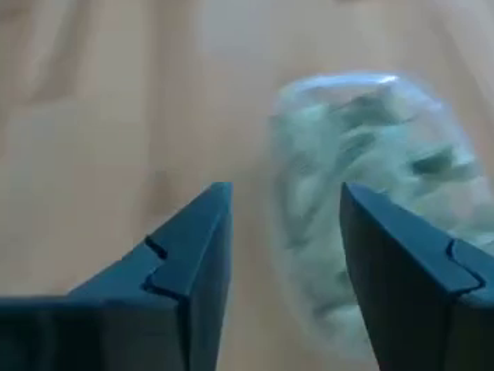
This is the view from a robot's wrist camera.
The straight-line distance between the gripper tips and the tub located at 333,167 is 4.4 inches.
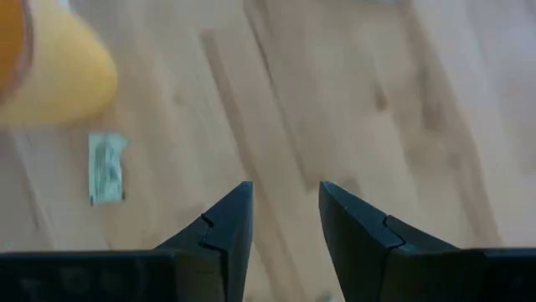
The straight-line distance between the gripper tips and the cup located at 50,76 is 5.5 inches.
